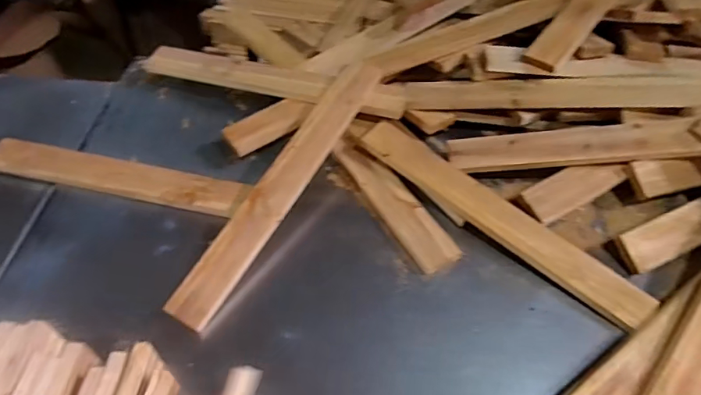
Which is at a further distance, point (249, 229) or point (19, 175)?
point (19, 175)

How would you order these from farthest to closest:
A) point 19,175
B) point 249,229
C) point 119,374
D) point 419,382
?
point 19,175, point 249,229, point 419,382, point 119,374

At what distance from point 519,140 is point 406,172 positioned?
0.673ft

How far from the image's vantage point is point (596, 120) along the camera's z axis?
33.55 inches

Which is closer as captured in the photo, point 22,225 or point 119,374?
point 119,374

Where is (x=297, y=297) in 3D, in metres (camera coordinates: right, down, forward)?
(-0.074, 0.138, 0.675)

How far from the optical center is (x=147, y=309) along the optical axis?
69.6cm

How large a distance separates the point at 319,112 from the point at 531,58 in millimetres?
377

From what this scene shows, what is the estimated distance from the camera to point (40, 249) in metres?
0.748

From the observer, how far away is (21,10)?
1770mm

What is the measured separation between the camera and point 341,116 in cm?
80.8

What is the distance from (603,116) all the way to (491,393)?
0.518 m

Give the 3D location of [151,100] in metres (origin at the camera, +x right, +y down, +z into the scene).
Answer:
(-0.392, -0.191, 0.959)

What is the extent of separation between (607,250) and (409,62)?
0.452m

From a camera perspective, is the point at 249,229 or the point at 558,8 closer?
the point at 249,229

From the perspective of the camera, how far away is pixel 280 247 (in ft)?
2.426

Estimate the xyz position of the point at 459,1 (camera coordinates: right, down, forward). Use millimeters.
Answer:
(234, -420, 1049)

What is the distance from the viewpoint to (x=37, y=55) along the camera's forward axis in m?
1.877

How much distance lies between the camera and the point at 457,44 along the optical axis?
0.892 m

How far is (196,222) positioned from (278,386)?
0.289 metres

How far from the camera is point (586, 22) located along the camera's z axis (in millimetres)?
867

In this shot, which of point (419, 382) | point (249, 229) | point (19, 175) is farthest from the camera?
point (19, 175)

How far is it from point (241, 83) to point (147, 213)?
29.7 centimetres
